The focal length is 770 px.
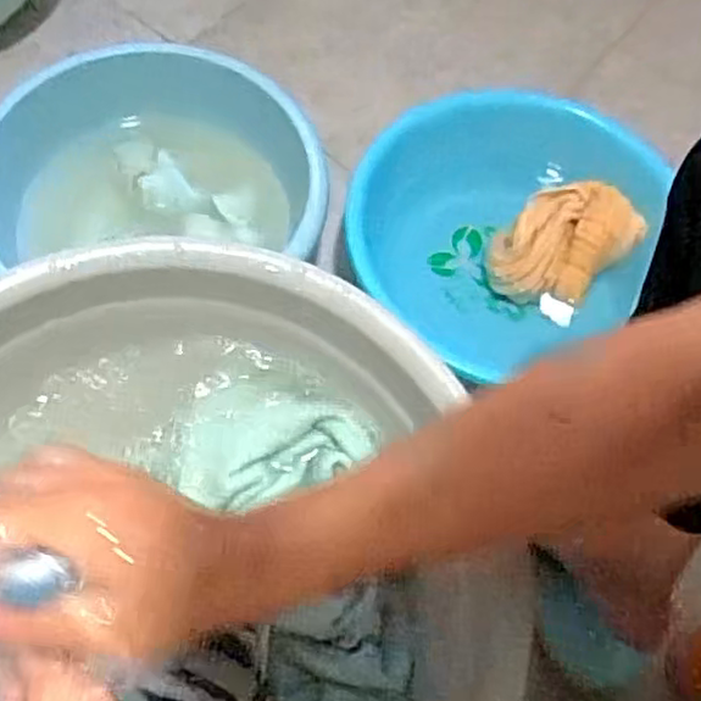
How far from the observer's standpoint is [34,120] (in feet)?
2.327

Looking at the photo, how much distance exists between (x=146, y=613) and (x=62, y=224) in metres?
0.512

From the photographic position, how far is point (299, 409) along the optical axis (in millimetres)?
434

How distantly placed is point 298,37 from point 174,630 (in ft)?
2.542

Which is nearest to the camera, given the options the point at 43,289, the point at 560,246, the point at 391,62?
the point at 43,289

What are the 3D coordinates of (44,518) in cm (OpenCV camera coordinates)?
(-11.9, 6.5, 29.1)

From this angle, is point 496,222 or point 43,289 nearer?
point 43,289

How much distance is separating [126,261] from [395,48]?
2.041 ft

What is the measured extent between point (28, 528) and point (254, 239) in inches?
20.21

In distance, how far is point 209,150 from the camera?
0.801 m

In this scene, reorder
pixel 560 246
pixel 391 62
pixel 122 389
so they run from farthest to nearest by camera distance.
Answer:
pixel 391 62 > pixel 560 246 > pixel 122 389

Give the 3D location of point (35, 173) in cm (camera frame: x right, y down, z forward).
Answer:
(-29.9, -16.7, 70.6)

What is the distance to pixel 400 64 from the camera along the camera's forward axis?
91.7 cm

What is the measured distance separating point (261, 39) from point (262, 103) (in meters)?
0.152

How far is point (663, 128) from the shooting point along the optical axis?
3.225ft

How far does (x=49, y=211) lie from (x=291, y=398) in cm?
40.1

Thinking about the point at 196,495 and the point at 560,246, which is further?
the point at 560,246

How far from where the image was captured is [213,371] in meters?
0.446

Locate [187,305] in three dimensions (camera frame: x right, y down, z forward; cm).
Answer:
(-9.4, -2.6, 43.0)

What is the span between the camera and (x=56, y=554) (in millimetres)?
287

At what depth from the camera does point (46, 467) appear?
317mm

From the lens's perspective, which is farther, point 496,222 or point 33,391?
point 496,222

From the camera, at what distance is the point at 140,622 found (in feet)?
0.945
